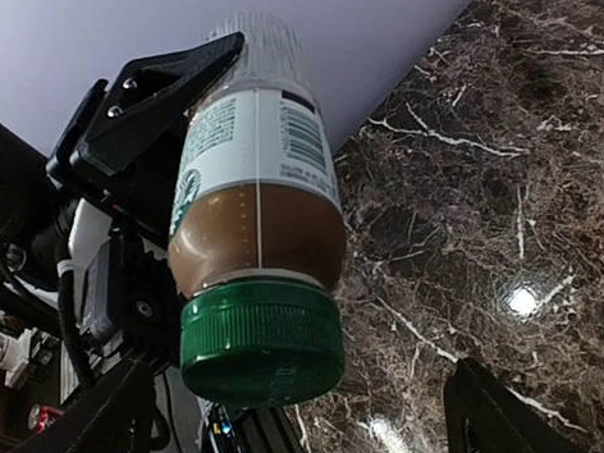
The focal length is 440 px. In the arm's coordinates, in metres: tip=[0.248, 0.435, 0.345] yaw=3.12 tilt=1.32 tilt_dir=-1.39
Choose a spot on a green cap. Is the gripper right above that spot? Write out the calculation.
Green cap: pixel (262, 339)
Where the gripper would land: (301, 385)
Error right in the picture ≈ 0.002 m
Error up in the picture ≈ 0.006 m
Picture right, in the arm's axes = (cos(yaw), sin(yaw)) = (cos(3.12), sin(3.12)) = (-1.000, 0.022)
Picture up, in the arm's axes = (-sin(yaw), cos(yaw)) = (-0.022, -1.000)
Move = error right × picture right + error up × picture up = 0.002 × (-1.000, 0.022) + 0.006 × (-0.022, -1.000) = (-0.002, -0.006) m
Goal = tip + move = (0.248, 0.435) + (-0.002, -0.006) = (0.246, 0.429) m
Distance to move = √((-0.002)² + (-0.006)²) = 0.006 m
Lined up (within 0.02 m)? 0.006 < 0.02, so yes
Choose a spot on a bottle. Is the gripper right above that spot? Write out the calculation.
Bottle: pixel (256, 247)
Where the gripper would land: (301, 385)
Error right in the picture ≈ 0.000 m
Error up in the picture ≈ 0.029 m
Picture right, in the arm's axes = (cos(yaw), sin(yaw)) = (cos(3.12), sin(3.12)) = (-1.000, 0.022)
Picture up, in the arm's axes = (-sin(yaw), cos(yaw)) = (-0.022, -1.000)
Move = error right × picture right + error up × picture up = 0.000 × (-1.000, 0.022) + 0.029 × (-0.022, -1.000) = (-0.001, -0.029) m
Goal = tip + move = (0.248, 0.435) + (-0.001, -0.029) = (0.247, 0.406) m
Distance to move = √((-0.001)² + (-0.029)²) = 0.029 m
Lined up (within 0.02 m)? 0.029 ≥ 0.02, so no
